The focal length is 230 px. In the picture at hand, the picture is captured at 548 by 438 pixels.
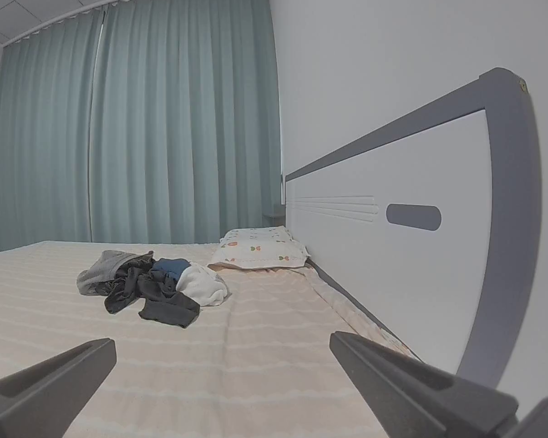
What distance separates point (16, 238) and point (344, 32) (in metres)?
3.186

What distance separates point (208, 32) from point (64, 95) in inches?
60.36

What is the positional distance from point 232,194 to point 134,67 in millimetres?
1489

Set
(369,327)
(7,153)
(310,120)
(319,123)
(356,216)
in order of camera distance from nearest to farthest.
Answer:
(369,327), (356,216), (319,123), (310,120), (7,153)

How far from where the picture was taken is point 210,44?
1.740m

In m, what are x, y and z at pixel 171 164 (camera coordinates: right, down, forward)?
(-0.825, -0.456, 1.773)

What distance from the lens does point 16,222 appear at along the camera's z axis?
1.535 m

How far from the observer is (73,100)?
1555mm

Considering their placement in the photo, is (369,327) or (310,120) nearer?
(369,327)

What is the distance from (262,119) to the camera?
1885 mm

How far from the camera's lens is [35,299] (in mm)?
469

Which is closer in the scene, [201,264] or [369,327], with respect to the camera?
[369,327]

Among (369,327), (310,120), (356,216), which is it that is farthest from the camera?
(310,120)

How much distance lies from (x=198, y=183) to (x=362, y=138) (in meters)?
1.488

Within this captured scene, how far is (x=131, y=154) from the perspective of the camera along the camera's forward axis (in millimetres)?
1707

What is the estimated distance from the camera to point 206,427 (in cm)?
24.1

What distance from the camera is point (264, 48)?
5.960ft

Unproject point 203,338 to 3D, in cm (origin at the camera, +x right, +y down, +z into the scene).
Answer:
(-14.6, 26.4, 46.6)

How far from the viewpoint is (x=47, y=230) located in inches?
63.42

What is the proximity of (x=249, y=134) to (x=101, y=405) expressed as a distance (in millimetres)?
1925

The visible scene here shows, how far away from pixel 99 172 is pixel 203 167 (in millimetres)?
960

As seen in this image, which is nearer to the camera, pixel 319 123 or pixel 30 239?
pixel 319 123

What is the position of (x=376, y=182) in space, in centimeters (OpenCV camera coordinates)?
(24.0, -8.4, 54.4)
